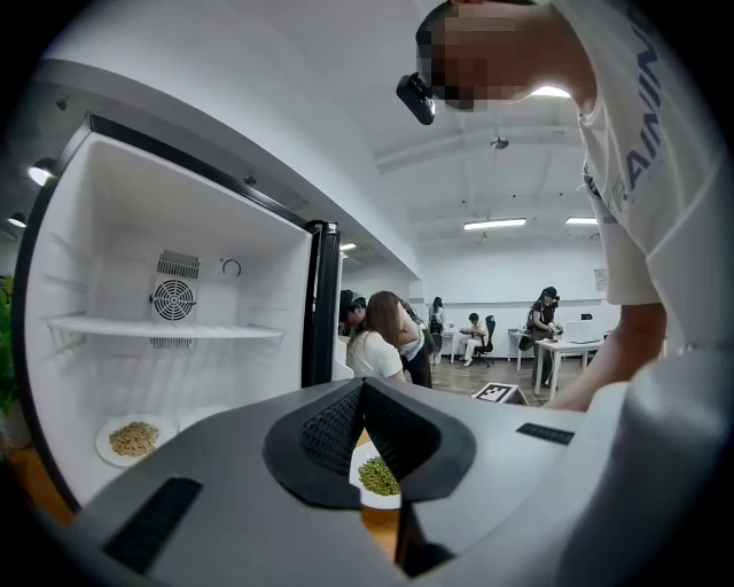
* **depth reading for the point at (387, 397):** 0.08 meters
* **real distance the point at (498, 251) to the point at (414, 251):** 2.34 meters
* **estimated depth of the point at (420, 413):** 0.06 meters
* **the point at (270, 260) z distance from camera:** 0.36 meters
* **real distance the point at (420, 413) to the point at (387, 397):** 0.02 meters
